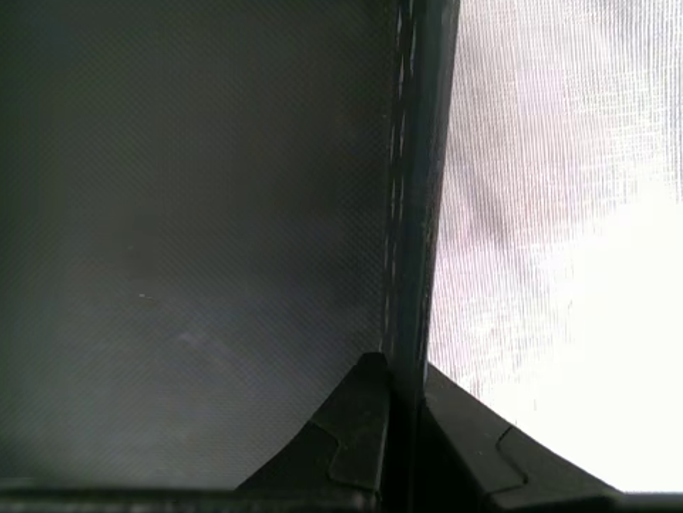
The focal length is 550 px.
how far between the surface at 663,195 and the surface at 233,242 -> ~11.3 cm
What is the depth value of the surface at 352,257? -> 14.7 cm, roughly.
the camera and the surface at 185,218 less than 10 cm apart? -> Nope.
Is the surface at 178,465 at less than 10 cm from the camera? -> Nope.
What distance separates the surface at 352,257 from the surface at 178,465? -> They're about 7.9 cm apart.
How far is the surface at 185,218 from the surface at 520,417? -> Estimated: 10.5 cm.
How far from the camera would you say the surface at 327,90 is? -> It's roughly 14.1 cm from the lens.
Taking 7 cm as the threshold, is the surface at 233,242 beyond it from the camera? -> Yep.
